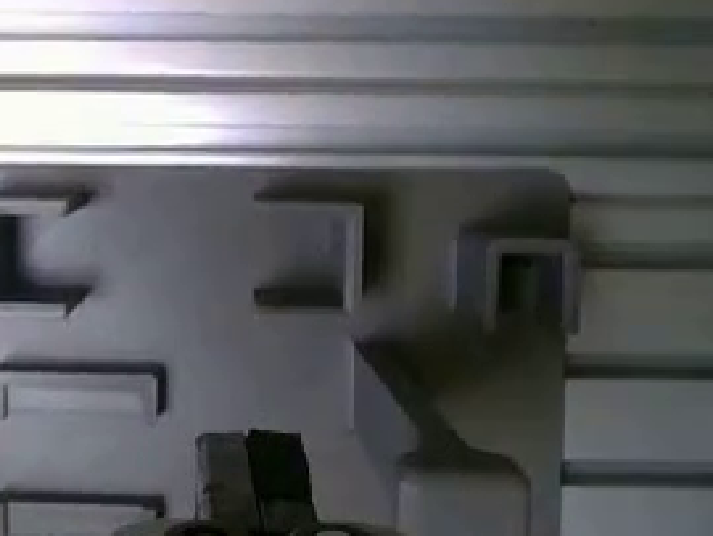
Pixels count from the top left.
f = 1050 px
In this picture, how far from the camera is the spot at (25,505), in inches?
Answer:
Looks like 14.1 inches.
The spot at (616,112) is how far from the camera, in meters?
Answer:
Depth: 0.384 meters.
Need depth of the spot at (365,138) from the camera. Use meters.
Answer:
Roughly 0.373 meters.
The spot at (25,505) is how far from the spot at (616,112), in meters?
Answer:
Approximately 0.249 meters.
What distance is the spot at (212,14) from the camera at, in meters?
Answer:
0.360 meters, roughly.
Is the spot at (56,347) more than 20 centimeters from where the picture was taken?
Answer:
Yes.
